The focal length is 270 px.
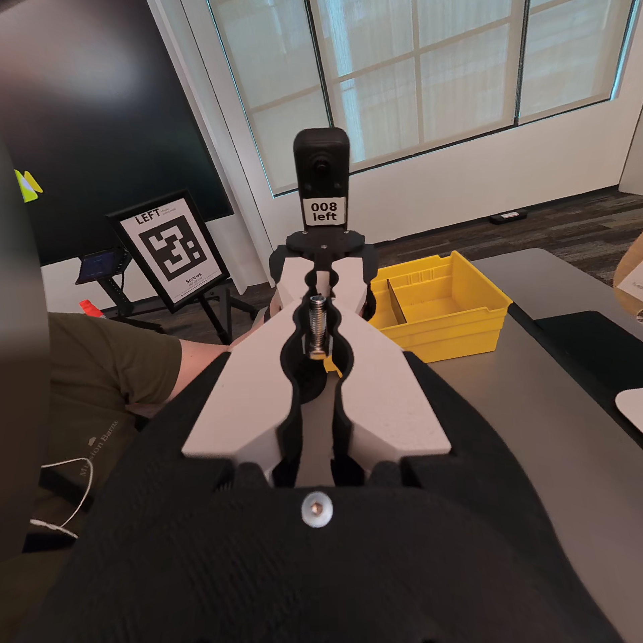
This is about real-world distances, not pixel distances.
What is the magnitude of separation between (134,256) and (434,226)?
2754 millimetres

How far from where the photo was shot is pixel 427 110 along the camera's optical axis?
2321 millimetres

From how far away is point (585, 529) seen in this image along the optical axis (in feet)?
0.83

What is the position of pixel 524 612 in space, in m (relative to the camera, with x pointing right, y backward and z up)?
(0.029, -0.039, -0.042)

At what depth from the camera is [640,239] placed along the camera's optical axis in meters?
0.29

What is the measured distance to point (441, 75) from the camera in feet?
7.20

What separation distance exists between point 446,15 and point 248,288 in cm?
273.2

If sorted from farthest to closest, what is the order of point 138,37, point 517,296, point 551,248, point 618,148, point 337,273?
1. point 618,148
2. point 551,248
3. point 138,37
4. point 517,296
5. point 337,273

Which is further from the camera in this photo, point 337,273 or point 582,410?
point 582,410

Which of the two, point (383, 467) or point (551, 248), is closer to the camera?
point (383, 467)

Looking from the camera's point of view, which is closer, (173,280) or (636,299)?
(636,299)

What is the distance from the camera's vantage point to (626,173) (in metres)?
2.41

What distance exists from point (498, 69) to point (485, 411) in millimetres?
3035

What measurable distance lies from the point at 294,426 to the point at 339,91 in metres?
2.96

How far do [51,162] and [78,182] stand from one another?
0.385 ft

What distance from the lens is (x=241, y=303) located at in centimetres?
201.3

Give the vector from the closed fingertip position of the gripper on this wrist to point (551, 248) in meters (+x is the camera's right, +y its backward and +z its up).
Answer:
(1.717, -1.856, 0.529)

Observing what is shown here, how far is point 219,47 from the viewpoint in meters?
2.09

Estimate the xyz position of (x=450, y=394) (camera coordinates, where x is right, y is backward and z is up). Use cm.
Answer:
(3.8, -7.8, -2.1)

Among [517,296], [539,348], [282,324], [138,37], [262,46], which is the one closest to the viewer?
[282,324]

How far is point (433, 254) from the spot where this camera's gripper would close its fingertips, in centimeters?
258.1

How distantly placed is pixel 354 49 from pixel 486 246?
6.251 feet

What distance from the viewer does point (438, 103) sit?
2.29 m

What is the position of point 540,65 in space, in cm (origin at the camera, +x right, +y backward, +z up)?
(173.3, -213.7, 202.5)

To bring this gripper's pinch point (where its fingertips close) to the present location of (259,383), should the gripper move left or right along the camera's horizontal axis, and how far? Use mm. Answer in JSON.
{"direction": "left", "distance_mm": 17}

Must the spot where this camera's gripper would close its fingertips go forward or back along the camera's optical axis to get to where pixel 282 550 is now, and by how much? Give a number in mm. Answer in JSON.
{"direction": "back", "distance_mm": 108}

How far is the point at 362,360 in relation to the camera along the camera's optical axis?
0.298 feet
